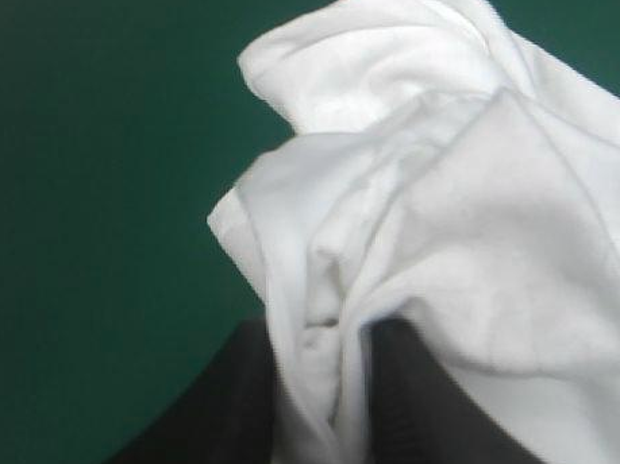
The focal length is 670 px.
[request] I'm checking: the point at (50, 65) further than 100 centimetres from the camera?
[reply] No.
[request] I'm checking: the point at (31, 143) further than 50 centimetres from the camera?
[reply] No.
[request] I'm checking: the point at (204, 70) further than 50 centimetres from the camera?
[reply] No.
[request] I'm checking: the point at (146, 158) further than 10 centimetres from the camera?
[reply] Yes.
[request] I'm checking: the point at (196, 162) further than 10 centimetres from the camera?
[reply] Yes.
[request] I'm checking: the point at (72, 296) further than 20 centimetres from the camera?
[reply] Yes.
